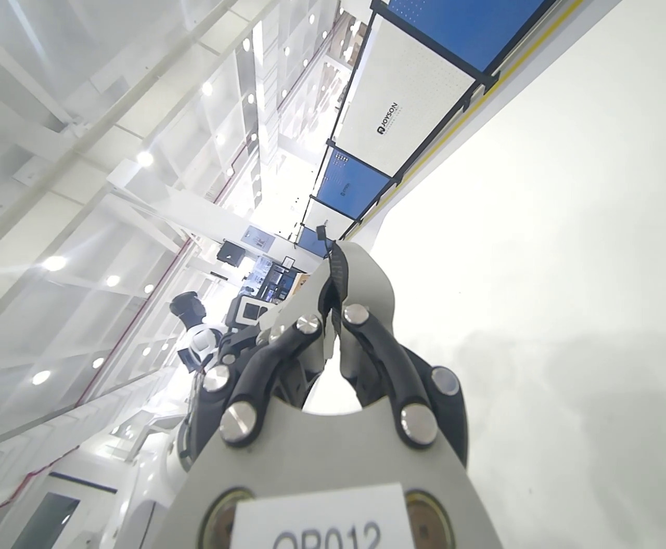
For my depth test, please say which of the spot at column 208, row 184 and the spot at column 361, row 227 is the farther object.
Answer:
spot at column 208, row 184
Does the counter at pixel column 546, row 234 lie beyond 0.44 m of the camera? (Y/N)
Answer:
N
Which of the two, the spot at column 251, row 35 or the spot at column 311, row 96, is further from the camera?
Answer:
spot at column 311, row 96
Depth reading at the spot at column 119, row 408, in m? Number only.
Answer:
6.33
